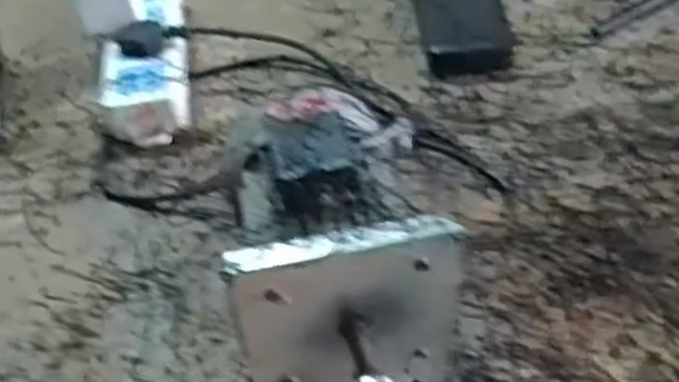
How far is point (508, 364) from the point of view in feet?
1.615

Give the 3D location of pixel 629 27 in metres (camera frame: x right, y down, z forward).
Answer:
(0.255, -0.144, 0.733)

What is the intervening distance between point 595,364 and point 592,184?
157mm

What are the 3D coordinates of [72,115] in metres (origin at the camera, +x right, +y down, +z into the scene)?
(-0.208, -0.058, 0.679)

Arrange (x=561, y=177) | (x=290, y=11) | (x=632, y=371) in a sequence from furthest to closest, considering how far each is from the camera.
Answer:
(x=290, y=11), (x=561, y=177), (x=632, y=371)

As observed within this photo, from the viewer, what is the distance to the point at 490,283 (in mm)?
537

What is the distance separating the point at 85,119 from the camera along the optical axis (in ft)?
2.215

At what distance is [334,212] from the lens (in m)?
0.438

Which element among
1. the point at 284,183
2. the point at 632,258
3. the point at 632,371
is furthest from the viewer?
the point at 632,258

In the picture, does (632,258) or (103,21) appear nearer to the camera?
(632,258)

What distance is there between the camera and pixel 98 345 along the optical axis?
0.521m

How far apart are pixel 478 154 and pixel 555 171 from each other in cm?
5.8

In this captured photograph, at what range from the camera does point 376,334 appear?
0.449 metres

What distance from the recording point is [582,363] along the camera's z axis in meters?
0.486

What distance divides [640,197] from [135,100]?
0.367 meters

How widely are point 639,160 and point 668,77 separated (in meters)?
0.113

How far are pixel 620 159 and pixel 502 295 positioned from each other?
0.524 ft

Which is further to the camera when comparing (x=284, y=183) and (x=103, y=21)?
(x=103, y=21)

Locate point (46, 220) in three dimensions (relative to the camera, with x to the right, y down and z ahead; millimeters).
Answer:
(-200, 20, 595)

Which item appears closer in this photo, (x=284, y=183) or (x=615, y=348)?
(x=284, y=183)

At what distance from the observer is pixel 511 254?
21.79 inches

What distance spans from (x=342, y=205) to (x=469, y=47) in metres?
0.287

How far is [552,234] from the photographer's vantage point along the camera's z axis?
564mm
